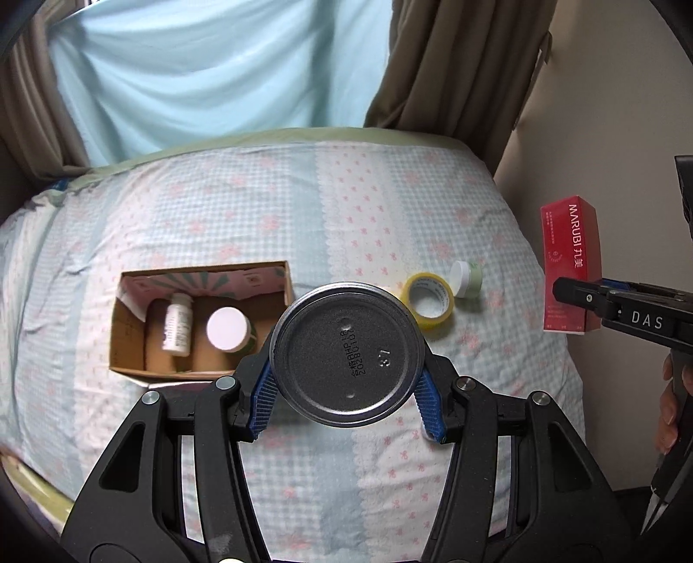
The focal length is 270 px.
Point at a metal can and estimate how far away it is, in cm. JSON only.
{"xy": [347, 353], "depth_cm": 8.4}
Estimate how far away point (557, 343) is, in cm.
43.9
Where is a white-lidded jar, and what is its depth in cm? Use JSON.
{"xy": [228, 329], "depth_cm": 36.7}
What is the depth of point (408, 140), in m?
0.713
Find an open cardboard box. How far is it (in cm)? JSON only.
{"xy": [130, 329], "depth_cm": 34.1}
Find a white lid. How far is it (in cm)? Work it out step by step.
Pixel: (460, 279)
Edge pixels: (455, 296), (462, 260)
Apparent span = sqrt((462 - 455)^2 + (296 - 260)^2) = 37 px
Real span ≈ 6.5 cm
Depth = focal length * real span / apparent span = 270 * 6.5 / 37 = 47.4 cm
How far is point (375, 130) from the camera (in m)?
0.736
